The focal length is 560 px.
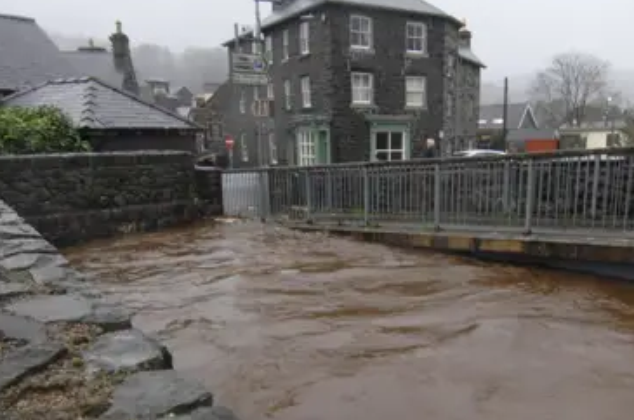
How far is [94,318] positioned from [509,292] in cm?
463

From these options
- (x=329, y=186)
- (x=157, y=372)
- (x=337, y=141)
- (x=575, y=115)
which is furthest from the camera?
(x=575, y=115)

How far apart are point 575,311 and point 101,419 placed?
4773 millimetres

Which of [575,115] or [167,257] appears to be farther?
[575,115]

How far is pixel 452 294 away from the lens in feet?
19.2

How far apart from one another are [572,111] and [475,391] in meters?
77.3

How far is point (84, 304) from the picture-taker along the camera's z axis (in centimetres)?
263

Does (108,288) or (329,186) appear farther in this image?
(329,186)

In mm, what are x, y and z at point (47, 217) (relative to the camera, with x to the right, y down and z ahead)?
(-4223, 159, 9394)

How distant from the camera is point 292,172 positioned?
1130 centimetres

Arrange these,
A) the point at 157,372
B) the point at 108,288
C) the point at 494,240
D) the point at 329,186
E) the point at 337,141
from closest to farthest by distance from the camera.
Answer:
the point at 157,372 < the point at 108,288 < the point at 494,240 < the point at 329,186 < the point at 337,141

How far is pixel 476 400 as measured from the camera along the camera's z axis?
3315mm

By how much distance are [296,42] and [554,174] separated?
2285 cm

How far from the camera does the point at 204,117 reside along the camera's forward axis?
50.6 meters

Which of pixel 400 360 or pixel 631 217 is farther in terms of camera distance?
pixel 631 217

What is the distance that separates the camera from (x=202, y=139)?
4935 cm

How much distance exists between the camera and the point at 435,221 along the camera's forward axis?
850 centimetres

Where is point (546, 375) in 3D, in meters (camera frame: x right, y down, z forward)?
(1.60, 1.15, 3.66)

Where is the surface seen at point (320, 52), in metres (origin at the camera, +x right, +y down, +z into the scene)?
(0.26, -7.13, 26.39)

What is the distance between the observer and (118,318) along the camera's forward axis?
244cm

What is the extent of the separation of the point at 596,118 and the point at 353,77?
5618 centimetres

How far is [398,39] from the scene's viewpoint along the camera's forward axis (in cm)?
2704

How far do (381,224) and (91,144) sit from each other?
6.47 m
